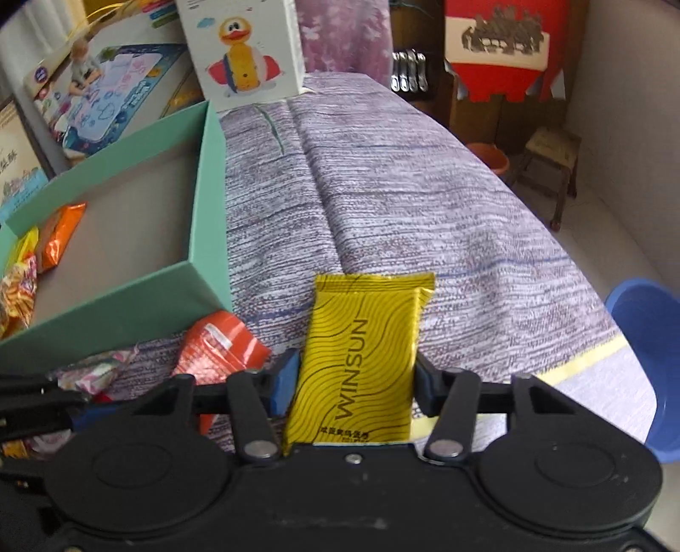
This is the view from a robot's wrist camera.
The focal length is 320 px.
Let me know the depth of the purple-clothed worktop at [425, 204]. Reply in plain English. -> The distance between the camera and the purple-clothed worktop at [425, 204] comes out to 9.5 in.
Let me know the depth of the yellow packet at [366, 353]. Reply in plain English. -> The distance between the camera and the yellow packet at [366, 353] comes out to 5.1 in.
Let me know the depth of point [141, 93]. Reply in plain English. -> The distance between the camera and point [141, 93] comes out to 13.7 in.
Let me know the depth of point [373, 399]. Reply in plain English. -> The distance between the camera and point [373, 399] comes out to 4.6 in.
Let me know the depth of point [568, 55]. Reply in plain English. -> The distance between the camera and point [568, 55] comes out to 25.7 in.
